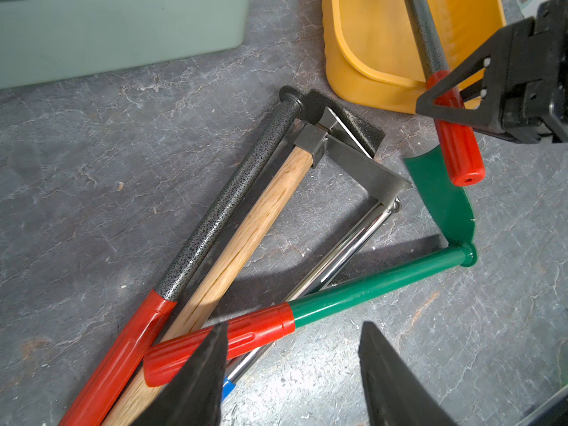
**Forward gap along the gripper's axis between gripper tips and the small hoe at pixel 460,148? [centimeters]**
Counting only the direction the gripper points, the small hoe at pixel 460,148 is ahead of the jaw tips by 14.7 centimeters.

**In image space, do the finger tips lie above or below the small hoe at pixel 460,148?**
In the frame, the finger tips are below the small hoe at pixel 460,148.

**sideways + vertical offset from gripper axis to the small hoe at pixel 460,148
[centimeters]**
The sideways and vertical offset from the gripper's axis to the small hoe at pixel 460,148 is 14.8 centimeters to the right and 3.7 centimeters up.

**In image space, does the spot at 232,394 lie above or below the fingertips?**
In the image, the spot at 232,394 is below the fingertips.

